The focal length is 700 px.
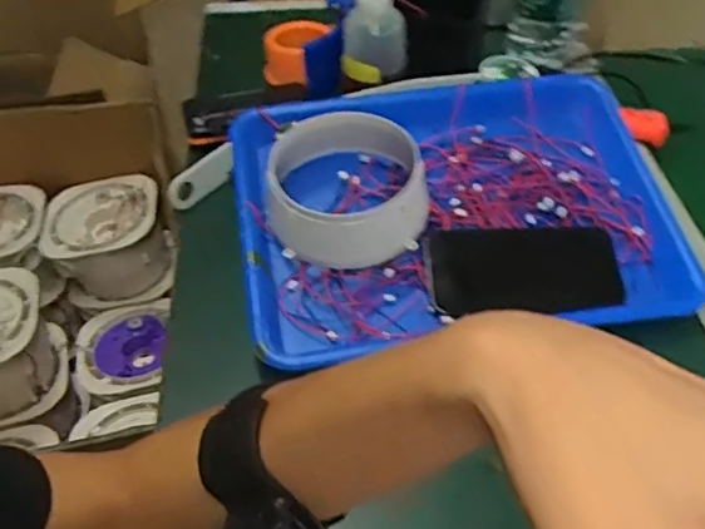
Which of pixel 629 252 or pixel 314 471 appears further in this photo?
pixel 629 252

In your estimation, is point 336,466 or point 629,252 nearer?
point 336,466

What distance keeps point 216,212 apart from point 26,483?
0.38m

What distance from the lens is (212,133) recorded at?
0.67 metres

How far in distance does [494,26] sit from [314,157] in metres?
0.35

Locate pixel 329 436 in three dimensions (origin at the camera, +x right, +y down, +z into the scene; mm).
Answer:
(-9, 64, 261)

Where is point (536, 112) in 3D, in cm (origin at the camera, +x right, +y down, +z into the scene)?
(16.2, -13.5, 61.8)

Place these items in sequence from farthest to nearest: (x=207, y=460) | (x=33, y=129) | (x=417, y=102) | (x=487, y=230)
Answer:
(x=33, y=129)
(x=417, y=102)
(x=487, y=230)
(x=207, y=460)

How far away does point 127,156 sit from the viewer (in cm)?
88.4

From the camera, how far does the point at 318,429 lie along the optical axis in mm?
263

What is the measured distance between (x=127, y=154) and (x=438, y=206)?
1.604ft

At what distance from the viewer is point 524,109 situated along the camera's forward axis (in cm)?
61.8

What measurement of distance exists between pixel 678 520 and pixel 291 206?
1.197 feet

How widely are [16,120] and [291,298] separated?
1.673 ft

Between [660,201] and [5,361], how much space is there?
637 millimetres

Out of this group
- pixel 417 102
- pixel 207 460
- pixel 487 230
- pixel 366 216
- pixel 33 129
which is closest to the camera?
pixel 207 460

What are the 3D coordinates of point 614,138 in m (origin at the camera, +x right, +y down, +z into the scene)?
(0.221, -0.107, 0.593)

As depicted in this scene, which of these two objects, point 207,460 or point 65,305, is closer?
point 207,460

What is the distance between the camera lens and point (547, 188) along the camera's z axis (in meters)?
0.57

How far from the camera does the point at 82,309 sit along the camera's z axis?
88.1 centimetres

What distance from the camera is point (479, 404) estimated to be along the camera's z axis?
20.9 cm

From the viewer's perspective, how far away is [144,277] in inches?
34.38

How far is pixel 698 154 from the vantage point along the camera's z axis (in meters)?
0.90
